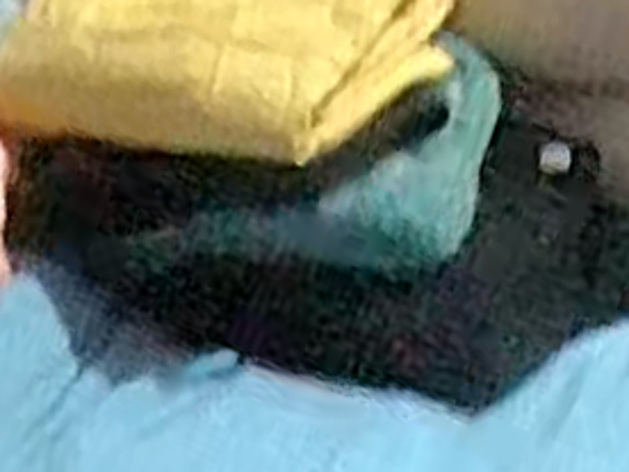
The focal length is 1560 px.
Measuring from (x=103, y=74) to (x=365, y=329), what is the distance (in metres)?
0.197

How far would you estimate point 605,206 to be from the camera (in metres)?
0.875

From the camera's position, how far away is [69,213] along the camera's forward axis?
852mm

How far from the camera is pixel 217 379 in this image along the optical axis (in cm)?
81.1

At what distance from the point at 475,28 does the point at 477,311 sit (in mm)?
178

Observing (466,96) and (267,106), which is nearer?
(267,106)

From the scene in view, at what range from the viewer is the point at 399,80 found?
830mm

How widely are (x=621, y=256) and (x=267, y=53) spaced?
22.6 cm

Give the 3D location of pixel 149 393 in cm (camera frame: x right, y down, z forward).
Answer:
(-8.4, 8.0, 79.7)

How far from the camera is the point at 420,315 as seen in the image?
2.642 ft

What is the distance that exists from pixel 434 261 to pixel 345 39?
0.401 ft

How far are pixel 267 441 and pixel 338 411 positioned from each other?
41 millimetres

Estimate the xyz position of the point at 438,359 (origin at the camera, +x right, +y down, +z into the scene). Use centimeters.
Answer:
(6.3, 6.2, 79.9)

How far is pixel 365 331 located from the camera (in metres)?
0.816

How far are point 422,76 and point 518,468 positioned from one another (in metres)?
0.227

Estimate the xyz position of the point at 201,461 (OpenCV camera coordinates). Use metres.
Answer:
(-0.054, 0.108, 0.752)

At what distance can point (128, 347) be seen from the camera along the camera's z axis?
0.821 m

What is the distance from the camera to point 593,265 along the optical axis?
851mm

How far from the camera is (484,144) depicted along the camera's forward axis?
849 mm

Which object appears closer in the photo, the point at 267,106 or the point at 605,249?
the point at 267,106
